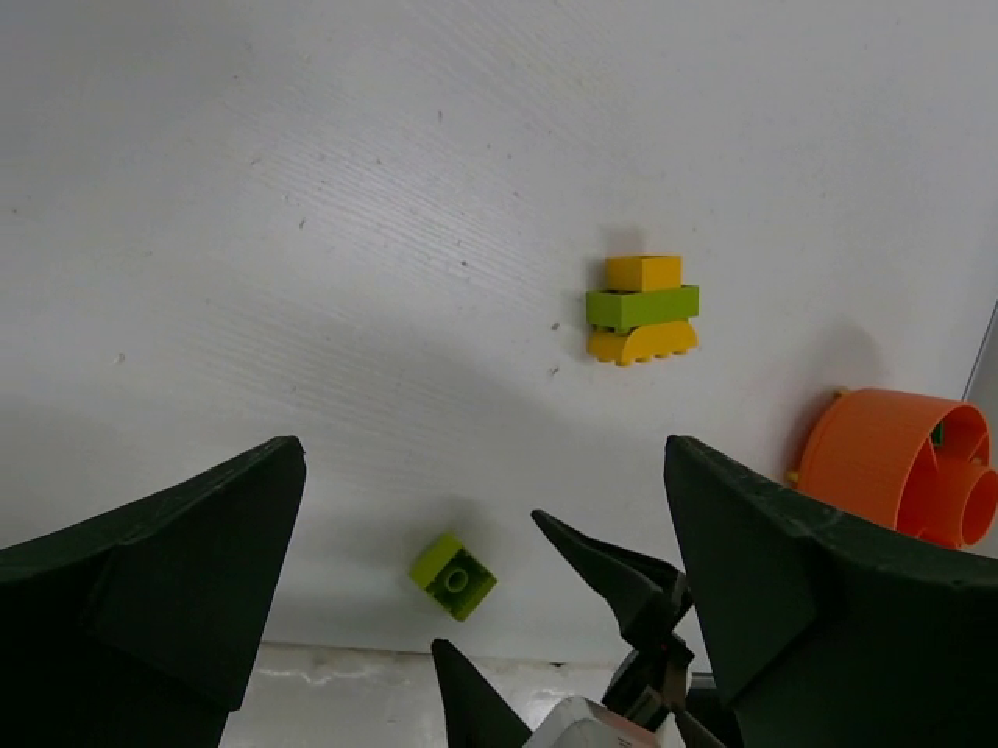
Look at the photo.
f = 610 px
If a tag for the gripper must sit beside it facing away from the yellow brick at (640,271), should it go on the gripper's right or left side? left
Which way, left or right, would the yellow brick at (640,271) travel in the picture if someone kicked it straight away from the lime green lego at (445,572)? right
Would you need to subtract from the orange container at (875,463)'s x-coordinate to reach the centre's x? yes
